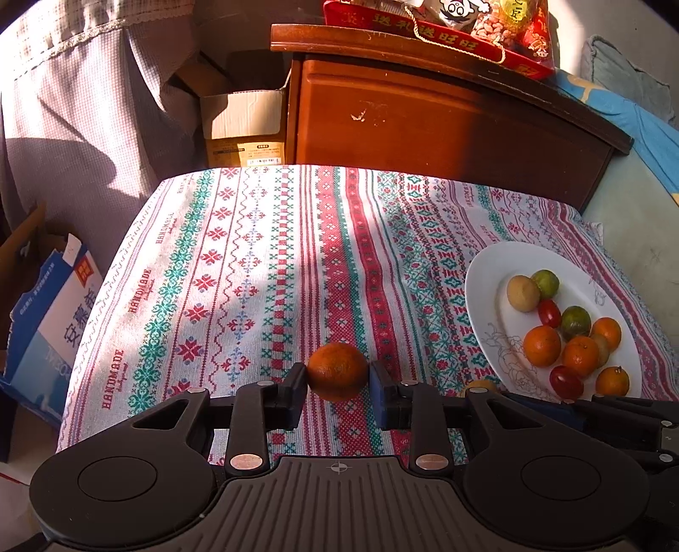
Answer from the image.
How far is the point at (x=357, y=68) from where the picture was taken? About 25.6 cm.
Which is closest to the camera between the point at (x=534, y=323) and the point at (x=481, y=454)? Closer: the point at (x=481, y=454)
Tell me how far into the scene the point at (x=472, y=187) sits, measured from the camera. Roughly 34.1 cm from the viewpoint.
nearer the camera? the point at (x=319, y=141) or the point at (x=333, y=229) I'd say the point at (x=333, y=229).
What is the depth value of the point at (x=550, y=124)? Close to 28.4 cm.
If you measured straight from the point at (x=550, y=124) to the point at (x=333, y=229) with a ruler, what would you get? It's about 30.4 cm.
